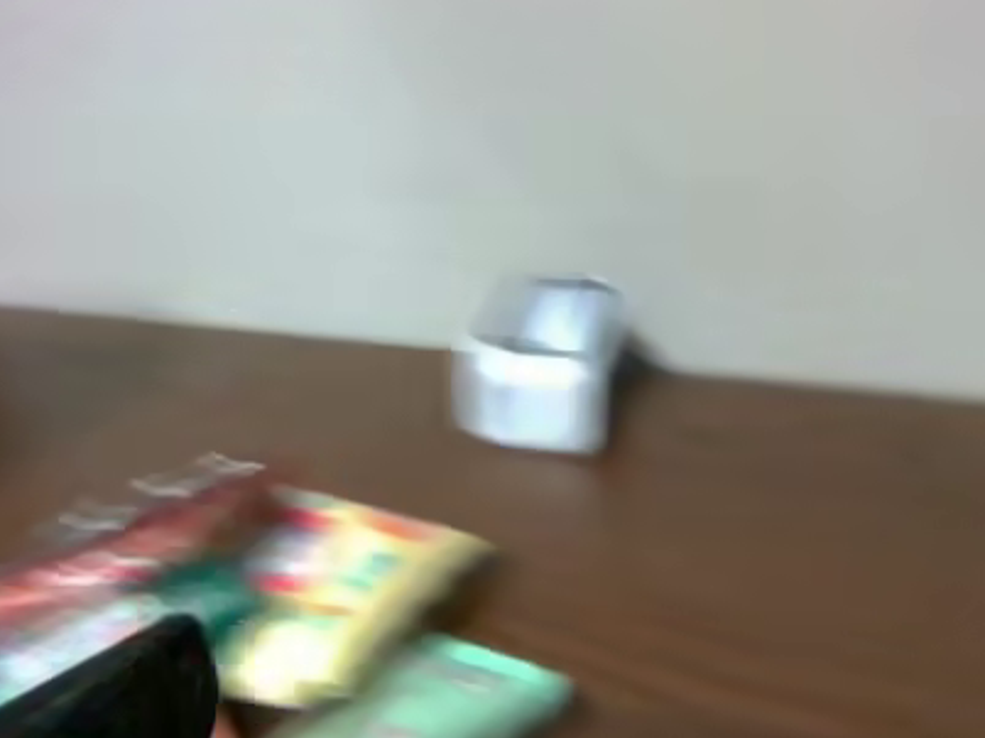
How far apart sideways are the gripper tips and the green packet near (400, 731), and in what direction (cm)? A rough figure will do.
left by 7cm
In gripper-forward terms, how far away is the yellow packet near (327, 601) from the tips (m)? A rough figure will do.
0.19m
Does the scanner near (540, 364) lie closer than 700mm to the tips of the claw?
yep
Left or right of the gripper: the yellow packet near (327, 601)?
left
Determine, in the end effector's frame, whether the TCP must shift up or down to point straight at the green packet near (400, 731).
down
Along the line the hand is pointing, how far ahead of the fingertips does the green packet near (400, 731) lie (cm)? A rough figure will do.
13cm
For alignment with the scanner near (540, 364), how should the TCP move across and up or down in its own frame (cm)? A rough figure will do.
left by 4cm and down by 12cm
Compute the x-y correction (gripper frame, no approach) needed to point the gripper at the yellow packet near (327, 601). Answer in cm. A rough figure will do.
left by 12cm and down by 15cm
